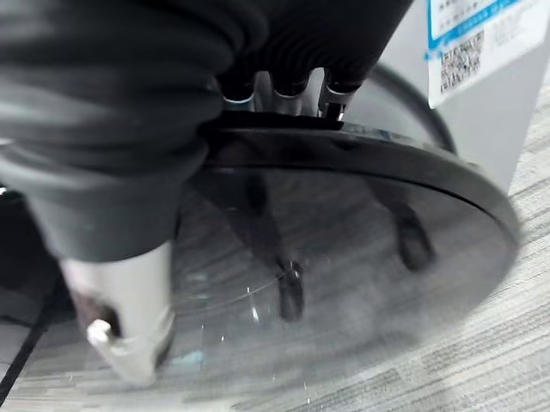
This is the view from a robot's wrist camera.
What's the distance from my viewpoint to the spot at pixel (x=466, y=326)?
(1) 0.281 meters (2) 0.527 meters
(2) 0.527 meters
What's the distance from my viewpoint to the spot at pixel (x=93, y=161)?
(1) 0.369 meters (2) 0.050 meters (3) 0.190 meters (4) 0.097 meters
(2) 0.050 meters
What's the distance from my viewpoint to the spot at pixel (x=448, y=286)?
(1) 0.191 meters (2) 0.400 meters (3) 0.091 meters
(1) 0.191 meters
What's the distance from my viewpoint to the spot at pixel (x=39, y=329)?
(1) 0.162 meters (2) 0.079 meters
(1) 0.162 meters
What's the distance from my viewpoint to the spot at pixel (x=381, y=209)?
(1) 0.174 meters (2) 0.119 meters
(2) 0.119 meters
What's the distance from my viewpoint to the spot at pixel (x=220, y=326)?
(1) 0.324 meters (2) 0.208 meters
(2) 0.208 meters
